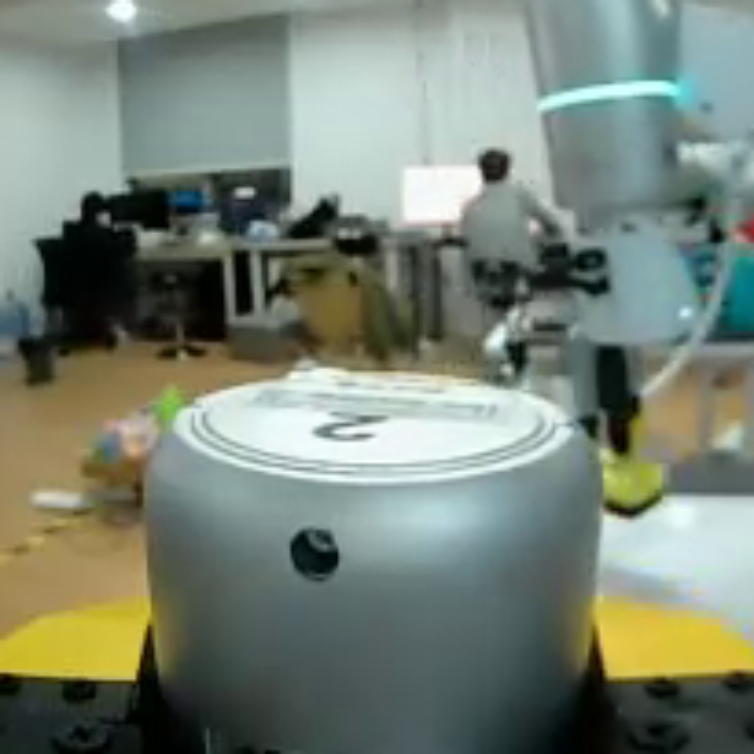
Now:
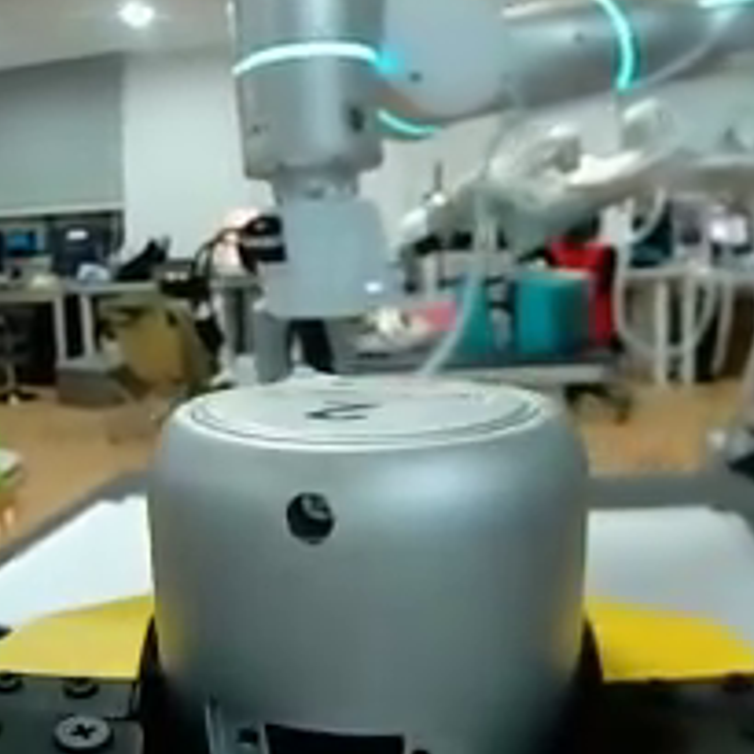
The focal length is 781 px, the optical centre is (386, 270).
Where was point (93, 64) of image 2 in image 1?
[258, 24]
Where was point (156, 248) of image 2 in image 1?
[327, 205]
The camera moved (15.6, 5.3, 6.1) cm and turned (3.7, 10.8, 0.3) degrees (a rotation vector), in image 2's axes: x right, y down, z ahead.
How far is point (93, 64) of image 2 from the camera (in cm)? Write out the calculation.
Same point in image 1: (258, 24)
Lens distortion: too large to triangulate
Depth by eye ≈ 515.4 cm
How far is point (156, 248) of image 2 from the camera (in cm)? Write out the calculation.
Same point in image 1: (327, 205)
Lens distortion: too large to triangulate
Depth by eye ≈ 507.9 cm
